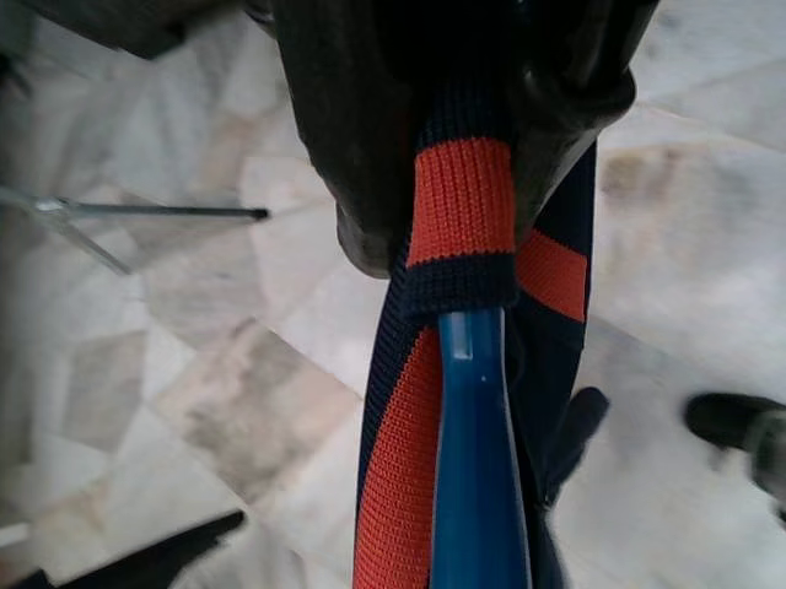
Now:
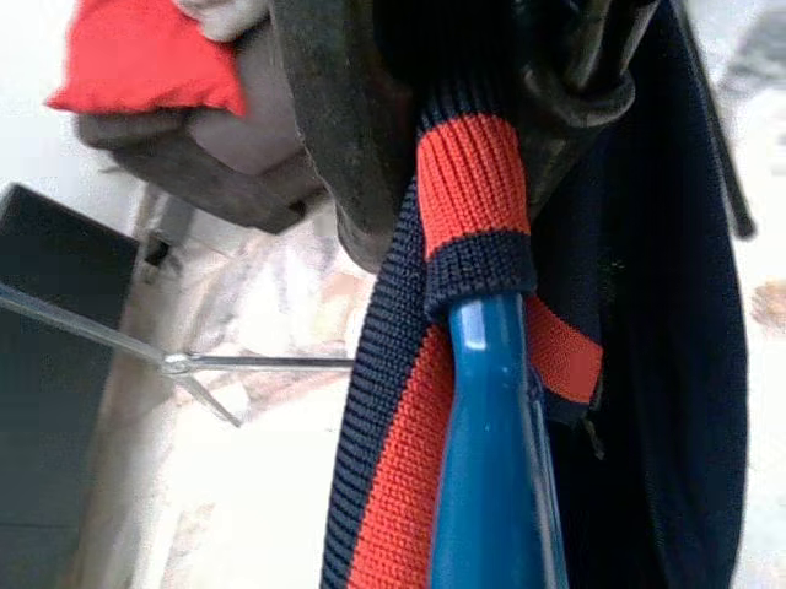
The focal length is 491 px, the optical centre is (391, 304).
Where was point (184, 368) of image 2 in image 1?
[62, 217]
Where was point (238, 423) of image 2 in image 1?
[128, 270]
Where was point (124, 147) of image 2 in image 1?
out of view
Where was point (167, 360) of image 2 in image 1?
[39, 207]
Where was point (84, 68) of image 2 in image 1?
out of view
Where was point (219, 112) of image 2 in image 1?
out of view
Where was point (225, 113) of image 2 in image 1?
out of view
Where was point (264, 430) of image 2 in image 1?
[157, 277]
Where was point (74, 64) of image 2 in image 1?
out of view
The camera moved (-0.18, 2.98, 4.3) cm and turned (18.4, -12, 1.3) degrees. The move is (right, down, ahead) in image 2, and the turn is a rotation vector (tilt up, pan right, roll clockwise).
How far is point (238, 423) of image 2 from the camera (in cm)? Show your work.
Same point in image 1: (128, 270)
Lens distortion: small
With the camera's turn undone = (128, 270) rotated by (-18.4, 12, -1.3) degrees = (245, 432)
Parallax in y = 432 − 423 = 9 px, too small to triangulate
Estimated depth ≈ 113.7 cm
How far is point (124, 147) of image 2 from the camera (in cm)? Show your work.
Same point in image 1: out of view, so can't triangulate
Estimated depth ≈ 107.7 cm
